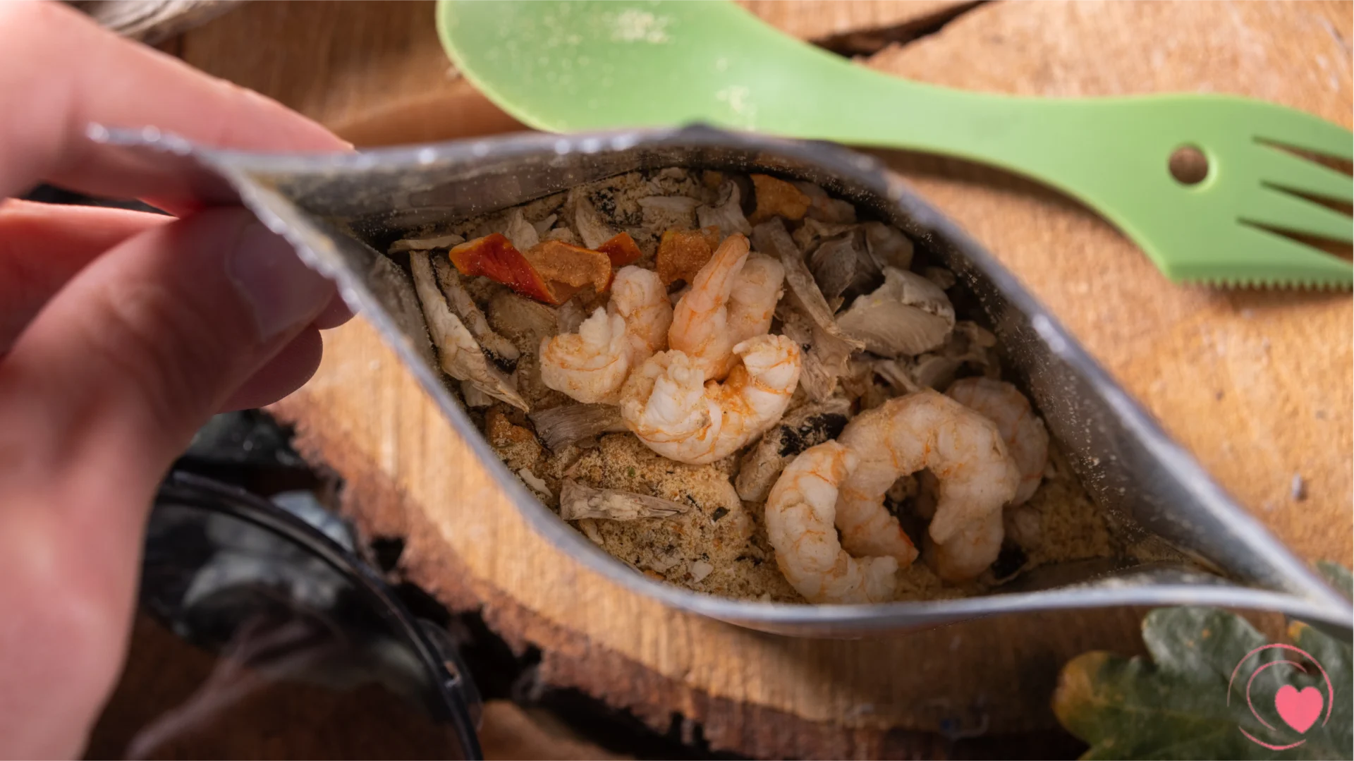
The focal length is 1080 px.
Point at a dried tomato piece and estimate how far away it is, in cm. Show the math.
Pixel: (501, 266)
Edges: (458, 245), (566, 297)
Size in pixels = √((566 - 458)² + (297 - 245)²) = 120 px
True size ≈ 1.9 cm
Depth = focal length · true size / size in pixels = 1080 · 1.9 / 120 = 17.1 cm
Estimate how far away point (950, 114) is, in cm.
21.9
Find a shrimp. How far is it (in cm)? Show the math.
Pixel: (947, 460)
Edges: (846, 424), (999, 532)
Size in pixels = √((999 - 846)² + (532 - 424)²) = 187 px
True size ≈ 3.2 cm
Depth = focal length · true size / size in pixels = 1080 · 3.2 / 187 = 18.5 cm
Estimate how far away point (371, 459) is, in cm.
22.3
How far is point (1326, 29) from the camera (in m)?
0.219
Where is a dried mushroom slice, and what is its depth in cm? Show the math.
Pixel: (807, 314)
Edges: (771, 221), (834, 388)
Size in pixels = √((834 - 771)² + (388 - 221)²) = 178 px
True size ≈ 3.1 cm
Depth = focal length · true size / size in pixels = 1080 · 3.1 / 178 = 18.8 cm
